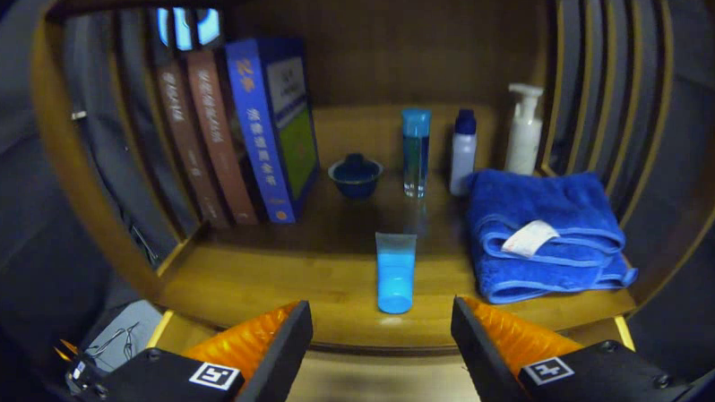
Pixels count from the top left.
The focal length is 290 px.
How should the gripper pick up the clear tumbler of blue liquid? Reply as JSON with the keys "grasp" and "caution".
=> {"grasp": "close the jaws gently around the sides and keep it upright", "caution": "move slowly so it does not tip or spill"}
Checking: how far is the spot at (x=271, y=340) from the light blue squeeze tube seen at (x=395, y=271)?
=> 195 mm
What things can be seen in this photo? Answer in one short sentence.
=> A wooden shelf holds thick books, a dark blue bowl, several bottles, a tube or cup of blue and a folded blue towel, with two orange-padded gripper jaws in front.
quick check: the dark cap seen at (x=466, y=123) or the dark blue lidded bowl seen at (x=355, y=175) closer to cam?
=> the dark cap
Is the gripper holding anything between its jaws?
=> No, the jaws are empty.
For this image, determine the depth of the light blue squeeze tube seen at (x=395, y=271).
=> 288 mm
